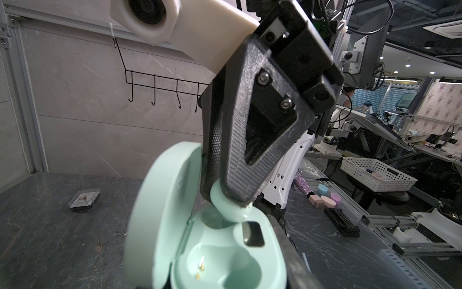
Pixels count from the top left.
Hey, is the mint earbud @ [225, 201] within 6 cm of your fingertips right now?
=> yes
